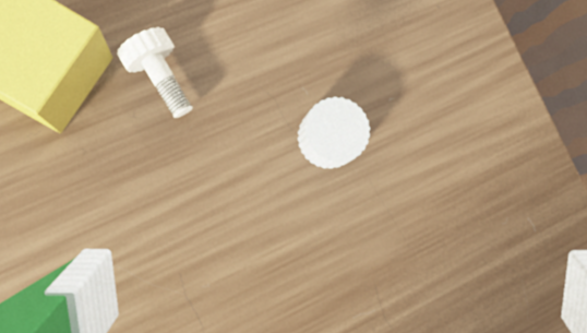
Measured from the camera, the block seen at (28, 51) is 7.7 inches away.
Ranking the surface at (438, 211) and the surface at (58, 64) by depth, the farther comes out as the surface at (438, 211).
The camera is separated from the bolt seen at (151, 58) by 8.7 inches.
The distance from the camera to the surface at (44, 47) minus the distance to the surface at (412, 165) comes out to -1.9 inches.
